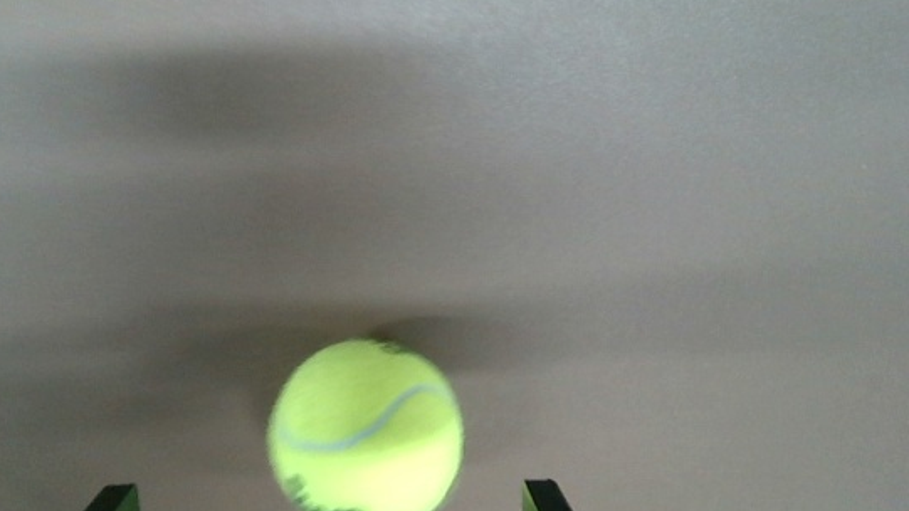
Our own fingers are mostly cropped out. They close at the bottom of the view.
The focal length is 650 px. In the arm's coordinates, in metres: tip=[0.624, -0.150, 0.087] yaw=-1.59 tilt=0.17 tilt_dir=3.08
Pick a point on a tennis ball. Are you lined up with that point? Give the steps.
Tennis ball: at (365, 437)
Going straight down, the gripper lands at: (340, 406)
Error right in the picture: about 0.008 m
Error up in the picture: about -0.008 m
Picture right, in the arm's axes = (cos(yaw), sin(yaw)) = (cos(-1.59), sin(-1.59)) = (-0.019, -1.000)
Picture up, in the arm's axes = (-sin(yaw), cos(yaw)) = (1.000, -0.019)
Move = error right * picture right + error up * picture up = 0.008 * (-0.019, -1.000) + (-0.008) * (1.000, -0.019) = (-0.008, -0.008) m
Target = tip + move = (0.624, -0.150) + (-0.008, -0.008) = (0.616, -0.158) m
Distance to move = sqrt((-0.008)^2 + (-0.008)^2) = 0.011 m
Lined up (within 0.02 m)? 0.011 < 0.02, so yes
